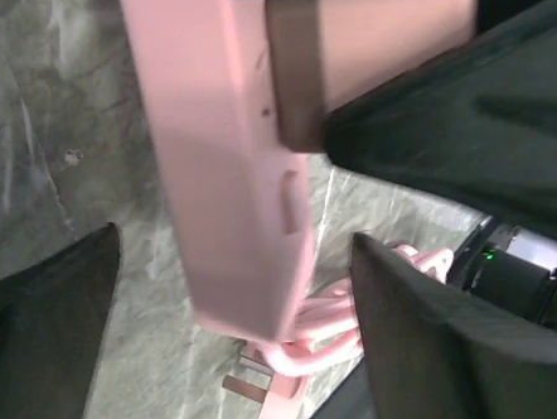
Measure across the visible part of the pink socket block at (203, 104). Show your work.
Actual size ~ 3.0 cm
Opposite edges: (148, 117), (271, 89)
Size in pixels = sqrt((271 - 148)**2 + (117 - 89)**2) = 126 px
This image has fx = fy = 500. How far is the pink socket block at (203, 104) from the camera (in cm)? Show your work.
Depth = focal length * actual size / size in pixels = 500 * 3.0 / 126 = 11.9 cm
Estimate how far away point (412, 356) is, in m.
0.09
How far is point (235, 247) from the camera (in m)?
0.13
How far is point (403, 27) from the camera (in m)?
0.10
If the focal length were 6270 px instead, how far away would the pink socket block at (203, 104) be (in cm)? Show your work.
Depth = focal length * actual size / size in pixels = 6270 * 3.0 / 126 = 149.3 cm
